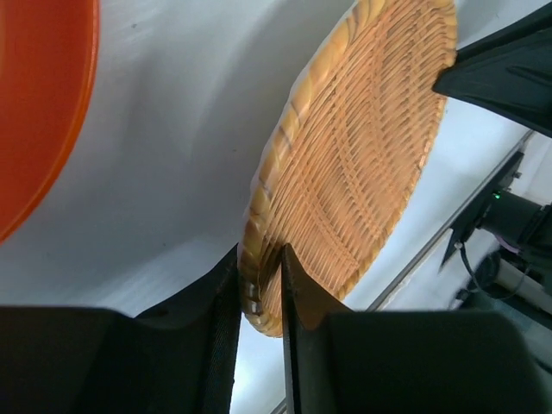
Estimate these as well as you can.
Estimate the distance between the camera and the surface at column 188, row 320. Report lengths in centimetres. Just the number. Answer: 6.5
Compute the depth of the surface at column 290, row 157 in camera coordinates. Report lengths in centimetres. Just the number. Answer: 13.0
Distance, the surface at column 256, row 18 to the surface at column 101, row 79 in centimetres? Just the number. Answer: 5.6
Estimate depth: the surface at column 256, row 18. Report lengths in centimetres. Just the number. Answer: 11.5
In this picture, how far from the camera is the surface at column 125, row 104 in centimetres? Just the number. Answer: 10.0
